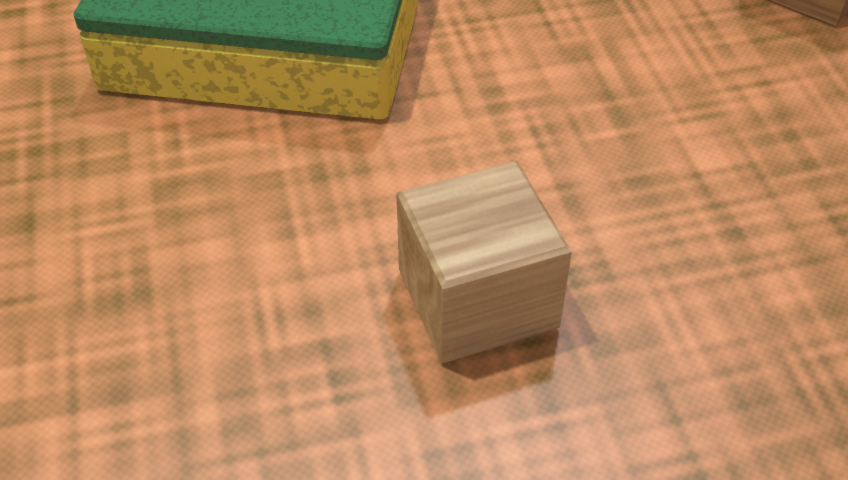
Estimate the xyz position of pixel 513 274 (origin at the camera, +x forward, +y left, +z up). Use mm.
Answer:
(231, -19, -8)

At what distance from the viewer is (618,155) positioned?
0.965ft

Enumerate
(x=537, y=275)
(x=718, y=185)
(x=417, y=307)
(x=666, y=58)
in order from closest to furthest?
(x=537, y=275)
(x=417, y=307)
(x=718, y=185)
(x=666, y=58)

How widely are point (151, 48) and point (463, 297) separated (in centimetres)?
12.4

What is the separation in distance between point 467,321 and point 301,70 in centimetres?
9.4

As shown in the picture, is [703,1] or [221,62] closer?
[221,62]

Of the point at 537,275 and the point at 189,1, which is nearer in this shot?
the point at 537,275

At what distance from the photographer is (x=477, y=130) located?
30.1 centimetres

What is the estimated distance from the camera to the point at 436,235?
0.23 metres

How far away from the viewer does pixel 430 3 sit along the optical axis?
33.9 cm

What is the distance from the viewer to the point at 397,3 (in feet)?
0.96

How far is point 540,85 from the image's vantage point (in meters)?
0.31

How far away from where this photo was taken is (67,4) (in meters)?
0.34

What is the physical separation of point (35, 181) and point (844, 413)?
0.21 m

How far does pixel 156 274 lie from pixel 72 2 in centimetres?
12.1

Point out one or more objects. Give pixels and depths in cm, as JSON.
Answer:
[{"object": "cube", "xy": [481, 260], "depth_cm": 23.0}]

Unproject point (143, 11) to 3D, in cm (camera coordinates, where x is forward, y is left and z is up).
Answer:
(29.1, 7.7, 6.2)

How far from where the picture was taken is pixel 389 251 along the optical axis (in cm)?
27.2
